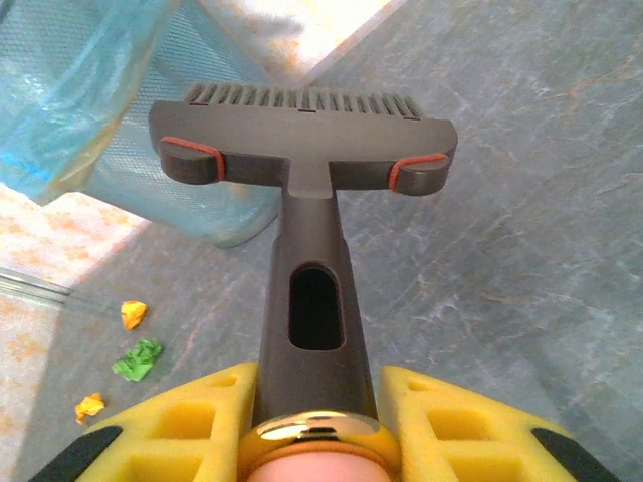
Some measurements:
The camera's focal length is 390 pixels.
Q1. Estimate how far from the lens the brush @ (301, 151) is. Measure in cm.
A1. 15.8cm

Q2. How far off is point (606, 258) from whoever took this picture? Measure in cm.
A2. 22.3cm

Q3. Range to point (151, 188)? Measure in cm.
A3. 37.4cm

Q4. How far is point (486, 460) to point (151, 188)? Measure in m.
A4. 0.378m

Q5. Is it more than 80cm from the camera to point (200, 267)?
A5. no

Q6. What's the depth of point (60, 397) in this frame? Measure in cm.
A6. 63.2cm

